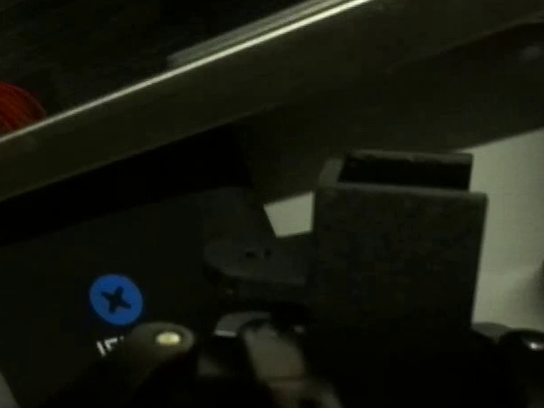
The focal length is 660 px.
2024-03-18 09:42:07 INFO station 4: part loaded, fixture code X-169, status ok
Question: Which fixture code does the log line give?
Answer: The fixture code in the log line is X-169.

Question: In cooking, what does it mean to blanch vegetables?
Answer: Boil them briefly, then cool them in ice water.

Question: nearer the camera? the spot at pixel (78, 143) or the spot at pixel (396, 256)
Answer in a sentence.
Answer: Measured from the camera, the closer of the spot at pixel (78, 143) and the spot at pixel (396, 256) is the spot at pixel (396, 256).

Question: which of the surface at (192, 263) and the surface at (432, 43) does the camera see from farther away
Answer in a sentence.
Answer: For the surface at (192, 263) versus the surface at (432, 43), the deeper object is the surface at (192, 263).

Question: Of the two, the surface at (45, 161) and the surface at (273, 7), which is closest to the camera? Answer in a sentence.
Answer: Comparing the surface at (45, 161) with the surface at (273, 7), the nearer to the camera is the surface at (45, 161).

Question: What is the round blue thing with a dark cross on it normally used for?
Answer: It looks like a logo or printed mark, which is normally used to identify a brand or product.

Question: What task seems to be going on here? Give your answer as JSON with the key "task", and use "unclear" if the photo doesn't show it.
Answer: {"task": "unclear"}

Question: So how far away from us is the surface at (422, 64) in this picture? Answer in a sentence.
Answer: In camera coordinates, the surface at (422, 64) has a depth of 228 millimeters.

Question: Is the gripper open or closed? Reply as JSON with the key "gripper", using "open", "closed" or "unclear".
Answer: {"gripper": "unclear"}

